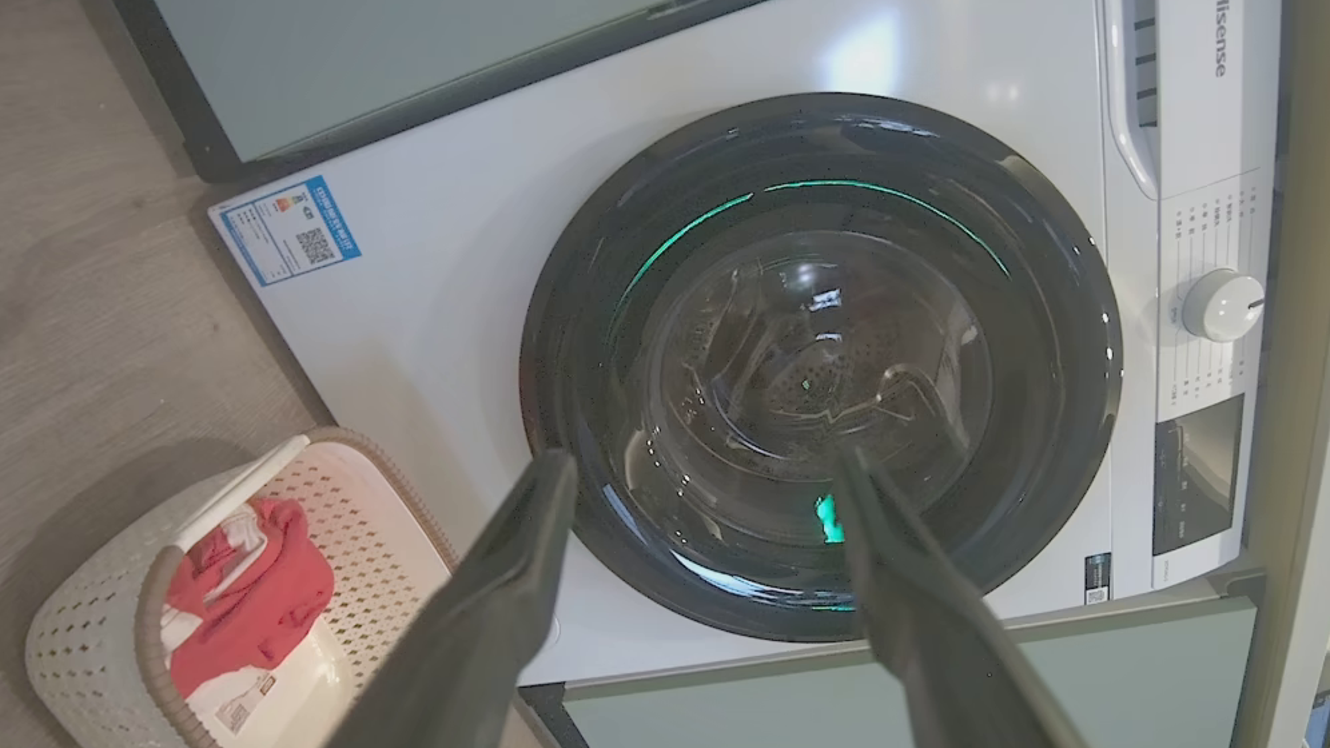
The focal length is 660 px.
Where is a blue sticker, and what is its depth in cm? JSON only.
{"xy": [290, 231], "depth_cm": 55.0}
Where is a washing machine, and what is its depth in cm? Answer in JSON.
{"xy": [871, 221], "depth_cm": 49.5}
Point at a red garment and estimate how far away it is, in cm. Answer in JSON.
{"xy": [266, 608], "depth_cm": 41.0}
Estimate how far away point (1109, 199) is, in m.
0.46
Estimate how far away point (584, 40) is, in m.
0.46
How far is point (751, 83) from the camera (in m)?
0.46
